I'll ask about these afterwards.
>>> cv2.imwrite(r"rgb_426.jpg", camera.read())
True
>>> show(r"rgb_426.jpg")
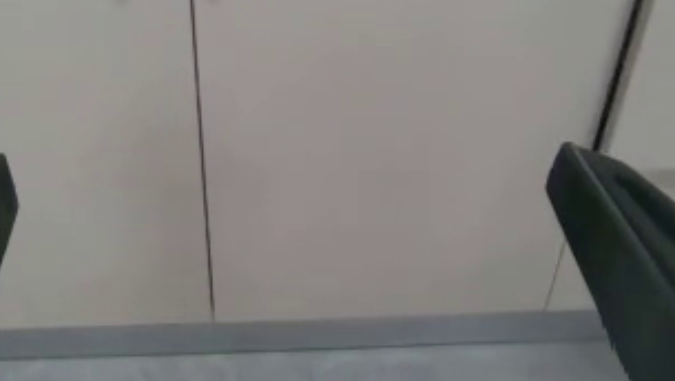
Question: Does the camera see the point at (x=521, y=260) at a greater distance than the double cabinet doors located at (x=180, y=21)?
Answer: Yep

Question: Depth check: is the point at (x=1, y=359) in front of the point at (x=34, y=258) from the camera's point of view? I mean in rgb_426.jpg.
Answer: Nope

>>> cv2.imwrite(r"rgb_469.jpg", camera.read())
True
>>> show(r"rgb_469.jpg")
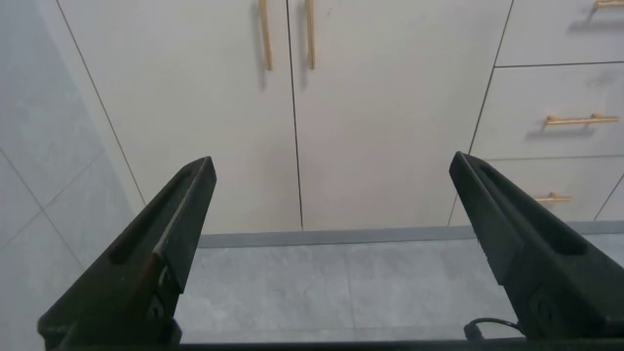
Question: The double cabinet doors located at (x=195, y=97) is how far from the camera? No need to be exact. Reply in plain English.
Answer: 68 centimeters, roughly.

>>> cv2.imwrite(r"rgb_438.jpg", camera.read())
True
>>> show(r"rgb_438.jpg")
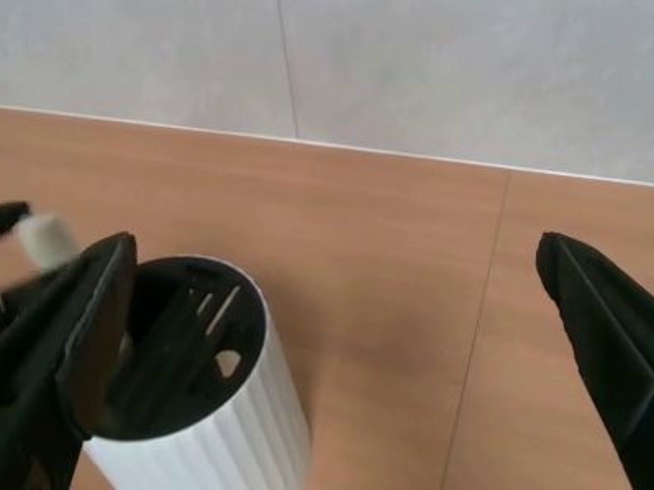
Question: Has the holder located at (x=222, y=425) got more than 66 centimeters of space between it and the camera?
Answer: Nope

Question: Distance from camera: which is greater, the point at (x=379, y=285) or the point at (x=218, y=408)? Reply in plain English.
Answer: It's the point at (x=379, y=285).

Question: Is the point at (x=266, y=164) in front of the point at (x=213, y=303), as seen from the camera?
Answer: Nope

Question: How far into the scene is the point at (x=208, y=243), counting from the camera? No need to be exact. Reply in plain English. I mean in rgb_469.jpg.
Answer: Roughly 101 centimeters from the viewpoint.

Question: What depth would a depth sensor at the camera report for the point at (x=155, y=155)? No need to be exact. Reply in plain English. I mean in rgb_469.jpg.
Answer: I'd say 75 centimeters.

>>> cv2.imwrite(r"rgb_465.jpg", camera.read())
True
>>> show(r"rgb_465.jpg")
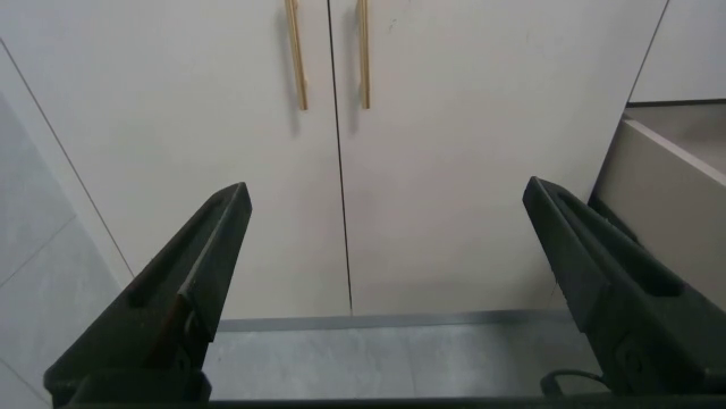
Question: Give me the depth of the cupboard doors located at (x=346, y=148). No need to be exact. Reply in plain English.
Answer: Roughly 56 centimeters.

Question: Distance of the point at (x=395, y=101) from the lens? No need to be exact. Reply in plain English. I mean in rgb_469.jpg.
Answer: 70 centimeters.

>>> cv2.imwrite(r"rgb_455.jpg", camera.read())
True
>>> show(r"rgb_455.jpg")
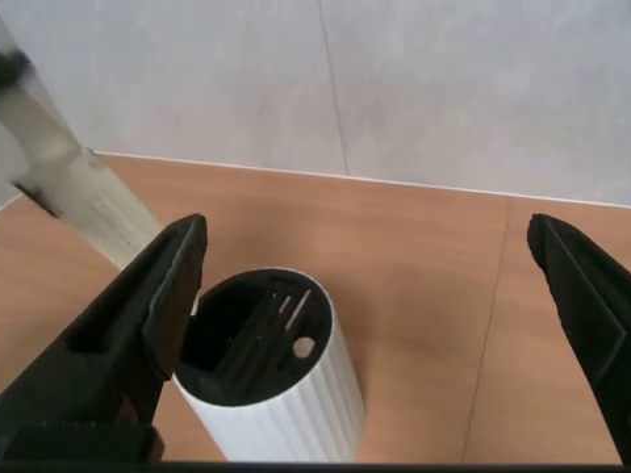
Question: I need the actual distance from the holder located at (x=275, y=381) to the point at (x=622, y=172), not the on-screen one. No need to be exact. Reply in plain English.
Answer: Looks like 65 centimeters.

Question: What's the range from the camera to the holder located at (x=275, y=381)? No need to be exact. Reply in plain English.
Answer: 35 centimeters, roughly.

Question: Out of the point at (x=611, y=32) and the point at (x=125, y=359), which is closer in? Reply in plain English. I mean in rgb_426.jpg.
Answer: The nearer one is the point at (x=611, y=32).

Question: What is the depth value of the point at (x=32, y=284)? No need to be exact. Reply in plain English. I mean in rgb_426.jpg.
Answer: I'd estimate 83 centimeters.

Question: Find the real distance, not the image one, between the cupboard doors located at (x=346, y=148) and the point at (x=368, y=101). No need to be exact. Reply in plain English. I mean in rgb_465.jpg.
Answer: roughly 9 centimeters

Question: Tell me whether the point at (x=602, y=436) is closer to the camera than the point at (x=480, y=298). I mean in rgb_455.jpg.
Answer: Yep

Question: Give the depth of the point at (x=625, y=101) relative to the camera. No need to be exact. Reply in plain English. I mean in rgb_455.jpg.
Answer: Estimated at 59 centimeters.

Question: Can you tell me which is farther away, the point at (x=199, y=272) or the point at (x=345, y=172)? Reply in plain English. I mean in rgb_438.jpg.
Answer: I'd go with the point at (x=345, y=172).

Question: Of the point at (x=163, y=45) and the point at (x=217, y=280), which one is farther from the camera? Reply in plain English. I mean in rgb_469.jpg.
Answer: I think the point at (x=217, y=280).

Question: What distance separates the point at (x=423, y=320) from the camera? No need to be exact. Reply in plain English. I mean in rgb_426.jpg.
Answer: Depth: 103 centimeters.

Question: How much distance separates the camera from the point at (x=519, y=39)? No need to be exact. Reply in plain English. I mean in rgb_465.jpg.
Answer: Approximately 47 centimeters.

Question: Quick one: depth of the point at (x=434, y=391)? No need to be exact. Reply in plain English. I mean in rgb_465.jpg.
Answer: Its depth is about 79 centimeters.

